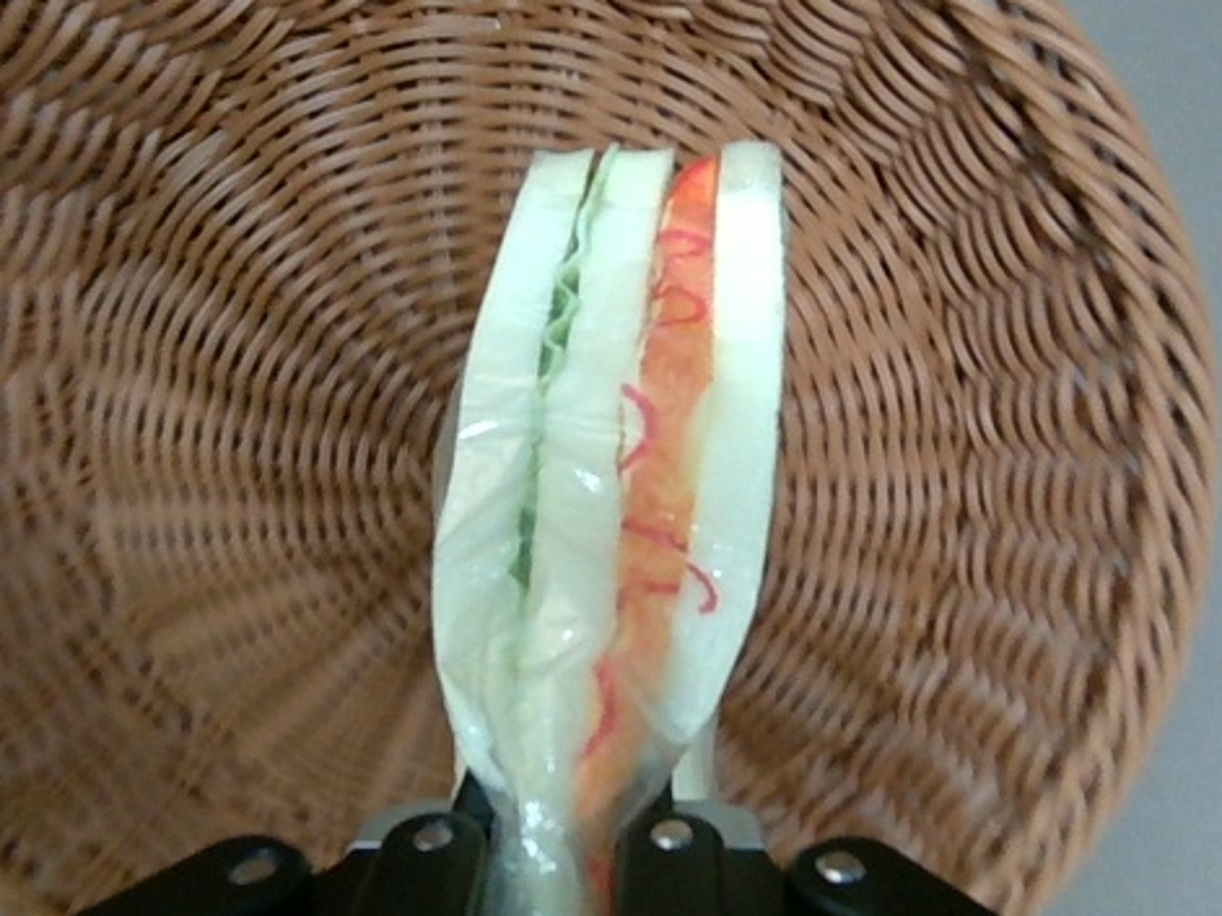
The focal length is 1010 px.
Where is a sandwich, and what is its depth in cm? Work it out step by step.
Pixel: (613, 528)
Endpoints: (435, 570), (752, 609)
Size in the image = sqrt((752 - 435)^2 + (609 - 570)^2) = 319 px
True size ≈ 4.4 cm
Depth = focal length * true size / size in the image = 1010 * 4.4 / 319 = 13.9 cm
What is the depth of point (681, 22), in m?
0.226
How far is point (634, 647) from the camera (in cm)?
13.5
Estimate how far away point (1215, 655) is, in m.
0.265
